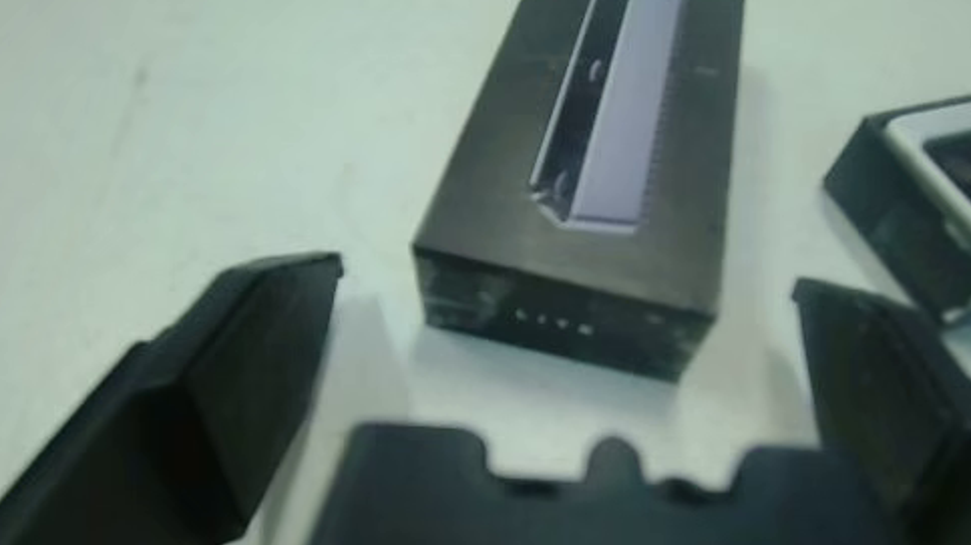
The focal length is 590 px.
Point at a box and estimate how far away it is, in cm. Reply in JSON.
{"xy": [571, 238], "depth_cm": 10.5}
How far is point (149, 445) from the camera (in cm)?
7.0
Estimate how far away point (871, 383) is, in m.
0.088
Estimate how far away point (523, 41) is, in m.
0.133
